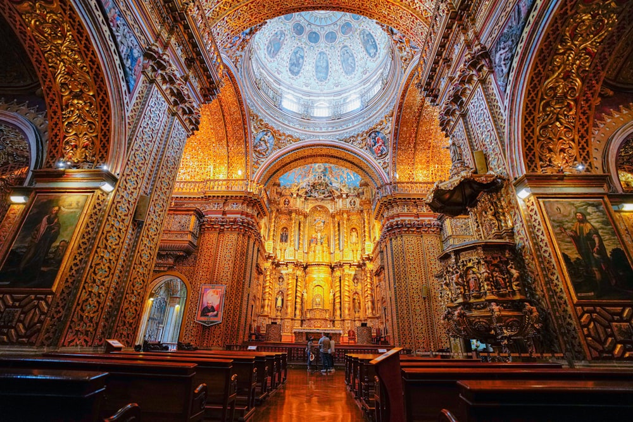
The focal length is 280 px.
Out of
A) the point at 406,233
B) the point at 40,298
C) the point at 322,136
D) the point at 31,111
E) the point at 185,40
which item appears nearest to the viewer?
the point at 40,298

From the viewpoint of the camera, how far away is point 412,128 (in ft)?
44.6

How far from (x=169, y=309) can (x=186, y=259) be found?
19.9 feet

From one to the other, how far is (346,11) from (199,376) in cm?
1053

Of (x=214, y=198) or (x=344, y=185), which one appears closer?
(x=214, y=198)

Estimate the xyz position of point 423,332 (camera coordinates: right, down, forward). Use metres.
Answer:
(4.08, 4.62, 10.73)

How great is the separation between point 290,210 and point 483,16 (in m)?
17.5

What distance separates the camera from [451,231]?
1168 centimetres

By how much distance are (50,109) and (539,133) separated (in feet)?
26.5

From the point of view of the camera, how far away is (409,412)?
2.22 m

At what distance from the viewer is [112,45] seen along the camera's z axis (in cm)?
465

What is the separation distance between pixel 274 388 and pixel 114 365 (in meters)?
4.31

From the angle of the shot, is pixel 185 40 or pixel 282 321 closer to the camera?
pixel 185 40

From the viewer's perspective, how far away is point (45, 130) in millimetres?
5035

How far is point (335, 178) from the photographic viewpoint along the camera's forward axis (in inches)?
883

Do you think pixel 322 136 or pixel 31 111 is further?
pixel 322 136

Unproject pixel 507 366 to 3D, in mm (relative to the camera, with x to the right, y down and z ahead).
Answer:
(1840, 1491, 2713)

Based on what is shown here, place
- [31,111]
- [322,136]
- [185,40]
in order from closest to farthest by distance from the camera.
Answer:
[31,111] → [185,40] → [322,136]

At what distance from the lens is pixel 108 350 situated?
3.98 metres

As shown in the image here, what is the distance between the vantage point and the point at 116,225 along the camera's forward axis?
180 inches

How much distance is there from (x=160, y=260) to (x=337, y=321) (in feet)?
39.1

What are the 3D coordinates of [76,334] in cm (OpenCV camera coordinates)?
(-323, 166, 379)

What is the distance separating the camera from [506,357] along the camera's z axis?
4199 millimetres
